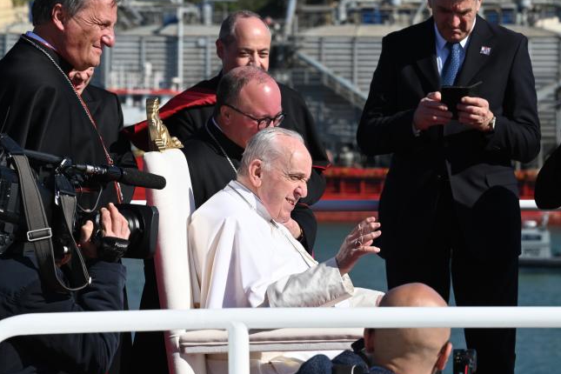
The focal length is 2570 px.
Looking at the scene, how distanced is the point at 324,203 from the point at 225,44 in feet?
2.39

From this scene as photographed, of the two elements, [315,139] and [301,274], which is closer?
[301,274]

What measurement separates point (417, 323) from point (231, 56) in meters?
4.54

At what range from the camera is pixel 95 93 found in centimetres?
894

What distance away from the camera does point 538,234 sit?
55797 mm

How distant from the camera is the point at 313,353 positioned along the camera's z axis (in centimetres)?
737

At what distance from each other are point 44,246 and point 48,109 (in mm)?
1399

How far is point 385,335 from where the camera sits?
17.9 feet

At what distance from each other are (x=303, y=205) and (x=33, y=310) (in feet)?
9.46

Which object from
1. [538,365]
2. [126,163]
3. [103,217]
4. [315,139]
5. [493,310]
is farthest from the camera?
[538,365]

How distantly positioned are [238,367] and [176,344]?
1.83 meters

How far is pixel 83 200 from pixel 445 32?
2284 mm

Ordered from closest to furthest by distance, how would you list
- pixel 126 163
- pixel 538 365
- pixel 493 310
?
pixel 493 310 < pixel 126 163 < pixel 538 365

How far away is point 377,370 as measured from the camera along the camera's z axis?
17.7 feet

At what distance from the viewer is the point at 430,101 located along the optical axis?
8232 mm

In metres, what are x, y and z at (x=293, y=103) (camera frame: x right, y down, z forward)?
(0.05, -0.31, 9.61)

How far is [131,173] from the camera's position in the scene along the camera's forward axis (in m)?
6.48

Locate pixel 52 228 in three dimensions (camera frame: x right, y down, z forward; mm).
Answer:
(-542, 98, 6116)

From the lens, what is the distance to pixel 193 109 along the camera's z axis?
9367mm

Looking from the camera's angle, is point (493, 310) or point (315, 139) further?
point (315, 139)

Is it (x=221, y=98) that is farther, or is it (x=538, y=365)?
(x=538, y=365)

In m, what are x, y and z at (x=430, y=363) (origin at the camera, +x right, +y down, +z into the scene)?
(0.32, 0.38, 5.48)

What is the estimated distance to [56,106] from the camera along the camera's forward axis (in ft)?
24.2
